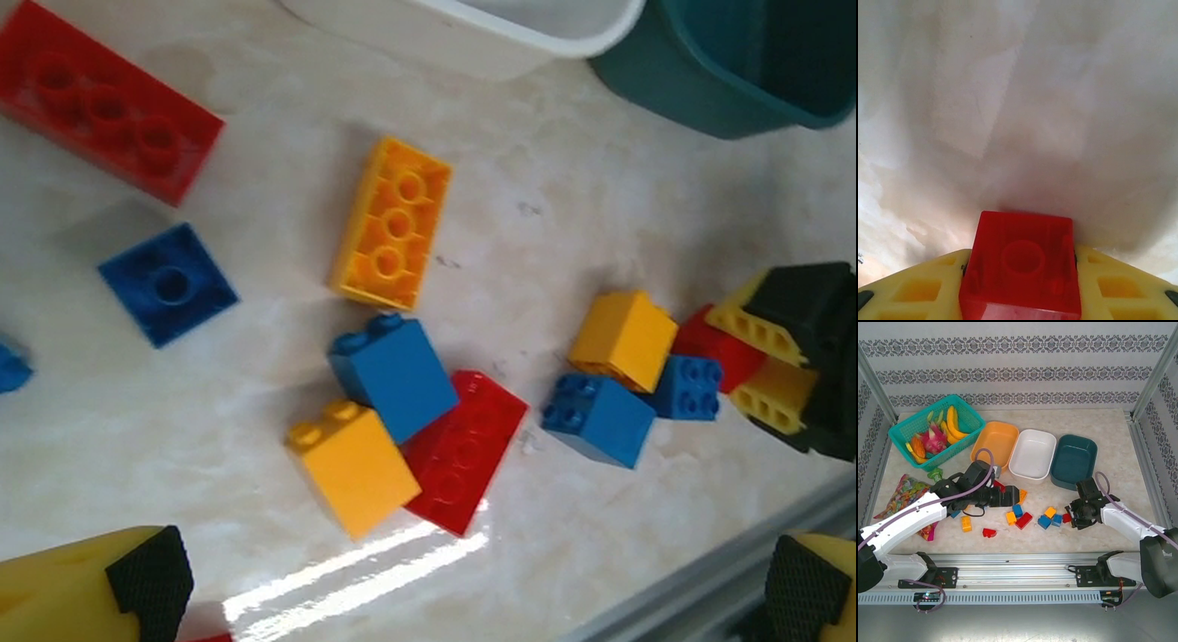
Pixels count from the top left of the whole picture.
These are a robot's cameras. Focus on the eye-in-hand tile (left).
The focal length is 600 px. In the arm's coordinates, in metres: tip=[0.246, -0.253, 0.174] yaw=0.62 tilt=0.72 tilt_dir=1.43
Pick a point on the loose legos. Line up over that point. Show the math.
Loose legos: pixel (396, 372)
Going straight down, the gripper lands at: (262, 444)
Error right in the image: about 0.042 m
Error up in the image: about 0.029 m
Image right, in the arm's axes = (cos(yaw), sin(yaw)) = (cos(0.62), sin(0.62)) = (0.814, 0.581)
Image up, in the arm's axes = (-sin(yaw), cos(yaw)) = (-0.581, 0.814)
Move = error right * image right + error up * image up = 0.042 * (0.814, 0.581) + 0.029 * (-0.581, 0.814) = (0.017, 0.048) m
New position = tip + move = (0.246, -0.253) + (0.017, 0.048) = (0.263, -0.205) m
Distance to move = sqrt(0.017^2 + 0.048^2) = 0.051 m
Lined up before the move (within 0.02 m)? 0.051 >= 0.02, so no
